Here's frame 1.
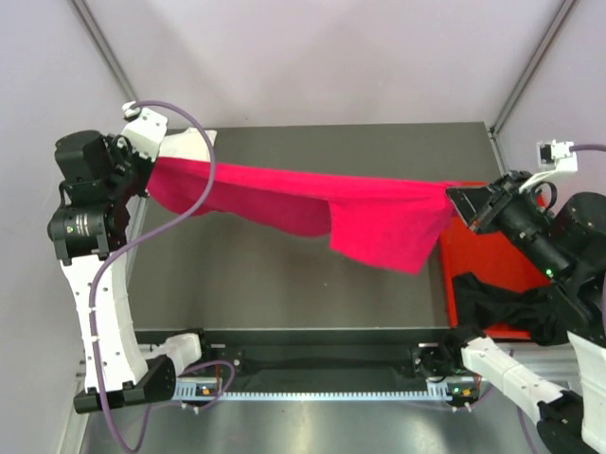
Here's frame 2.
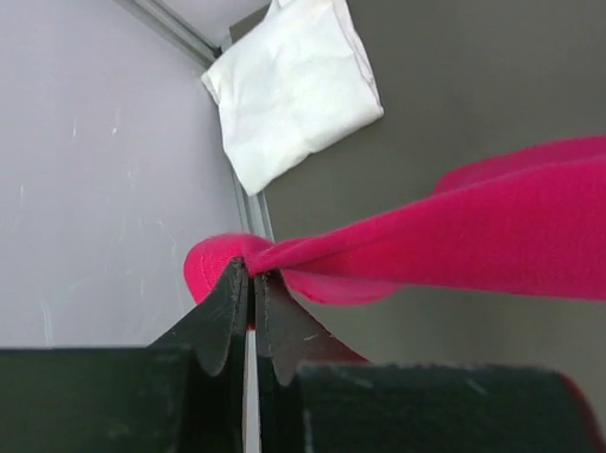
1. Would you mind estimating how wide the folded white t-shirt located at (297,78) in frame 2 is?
Around 0.221 meters
